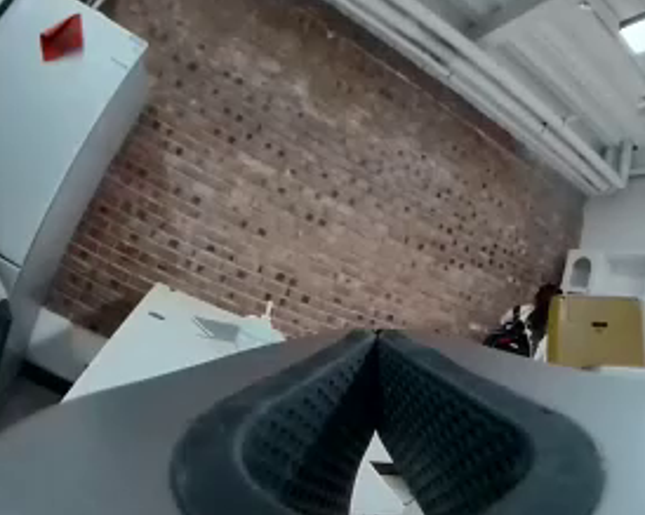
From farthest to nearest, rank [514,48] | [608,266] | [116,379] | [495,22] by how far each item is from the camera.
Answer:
[608,266] → [514,48] → [495,22] → [116,379]

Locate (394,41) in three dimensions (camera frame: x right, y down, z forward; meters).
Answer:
(0.460, -1.431, 2.034)

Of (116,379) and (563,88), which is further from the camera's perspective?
(563,88)

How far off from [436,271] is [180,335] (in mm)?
1701

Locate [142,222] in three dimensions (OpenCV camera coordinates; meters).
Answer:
(-0.897, -0.142, 1.725)

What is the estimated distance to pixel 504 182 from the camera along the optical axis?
2494 mm

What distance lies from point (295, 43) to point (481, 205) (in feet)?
5.644

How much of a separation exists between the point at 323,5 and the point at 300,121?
0.803 m

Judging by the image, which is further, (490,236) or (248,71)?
(490,236)

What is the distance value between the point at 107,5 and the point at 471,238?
2720 millimetres

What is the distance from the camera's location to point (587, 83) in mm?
1980

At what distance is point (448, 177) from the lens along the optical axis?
7.546 ft

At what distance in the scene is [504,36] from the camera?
68.02 inches

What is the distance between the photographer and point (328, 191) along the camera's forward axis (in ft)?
6.643

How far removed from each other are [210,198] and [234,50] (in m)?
0.833

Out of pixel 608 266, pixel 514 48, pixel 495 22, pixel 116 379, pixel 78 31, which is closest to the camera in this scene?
pixel 116 379

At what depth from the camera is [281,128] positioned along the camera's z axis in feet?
6.193

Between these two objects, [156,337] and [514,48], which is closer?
[156,337]

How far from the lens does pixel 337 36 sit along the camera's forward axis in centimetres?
192.0

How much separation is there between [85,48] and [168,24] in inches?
32.24

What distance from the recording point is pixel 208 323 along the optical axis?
1387 mm

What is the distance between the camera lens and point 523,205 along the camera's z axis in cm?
258.7

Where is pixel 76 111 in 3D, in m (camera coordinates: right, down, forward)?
(-0.838, -0.431, 1.022)
